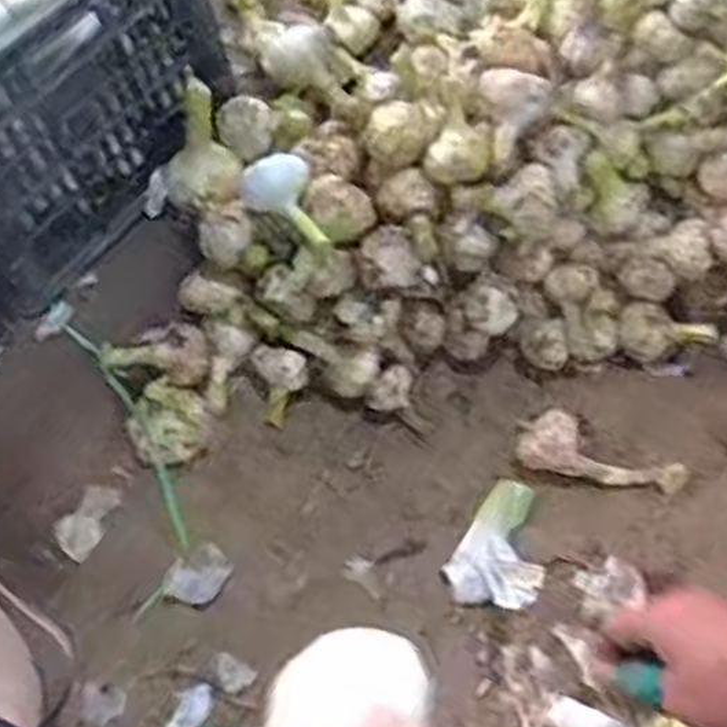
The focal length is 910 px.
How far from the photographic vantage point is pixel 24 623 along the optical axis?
0.721 metres

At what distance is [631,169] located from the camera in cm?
78.9

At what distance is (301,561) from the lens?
78.1cm

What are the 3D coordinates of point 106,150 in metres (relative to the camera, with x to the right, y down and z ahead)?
(-0.224, -0.186, 0.789)

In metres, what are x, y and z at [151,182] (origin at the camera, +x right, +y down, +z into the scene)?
(-0.193, -0.166, 0.827)

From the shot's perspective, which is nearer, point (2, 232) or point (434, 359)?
point (2, 232)

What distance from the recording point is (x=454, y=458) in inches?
32.19

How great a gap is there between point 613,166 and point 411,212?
0.184 m

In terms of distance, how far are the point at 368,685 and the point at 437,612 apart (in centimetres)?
37.9

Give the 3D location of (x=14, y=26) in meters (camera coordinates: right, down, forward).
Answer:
(-0.256, -0.247, 0.660)

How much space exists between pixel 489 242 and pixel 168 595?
16.09 inches

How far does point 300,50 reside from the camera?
0.862m

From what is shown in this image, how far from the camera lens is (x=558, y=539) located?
771 mm

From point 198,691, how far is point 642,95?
0.624m

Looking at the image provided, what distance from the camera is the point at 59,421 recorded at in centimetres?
80.5

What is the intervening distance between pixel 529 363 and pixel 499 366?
2.9 centimetres

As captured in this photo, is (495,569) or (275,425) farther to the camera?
(275,425)

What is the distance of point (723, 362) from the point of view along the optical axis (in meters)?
0.836

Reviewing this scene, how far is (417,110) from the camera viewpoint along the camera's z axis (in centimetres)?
77.4

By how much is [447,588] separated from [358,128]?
0.424 metres

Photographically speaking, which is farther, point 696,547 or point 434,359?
point 434,359
